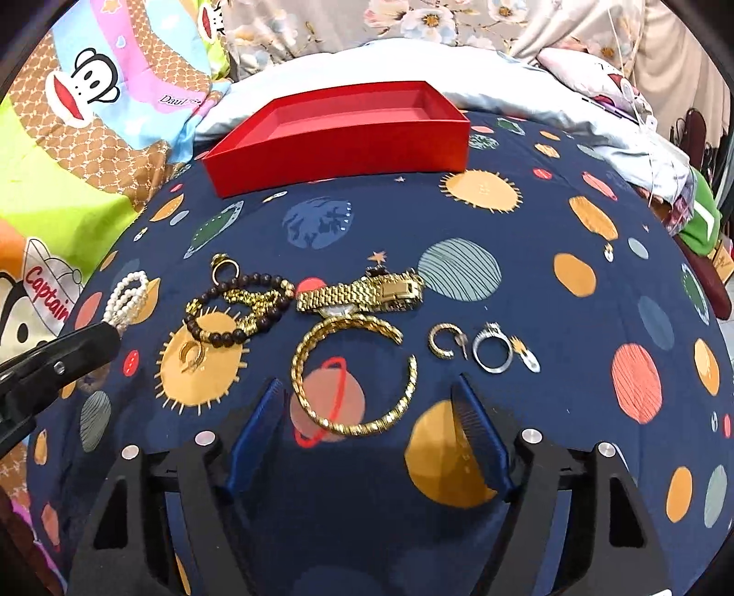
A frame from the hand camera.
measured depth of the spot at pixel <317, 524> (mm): 90
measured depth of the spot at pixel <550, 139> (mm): 293
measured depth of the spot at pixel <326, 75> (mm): 481
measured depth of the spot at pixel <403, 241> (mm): 177
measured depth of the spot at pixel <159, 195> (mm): 305
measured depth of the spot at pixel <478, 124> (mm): 309
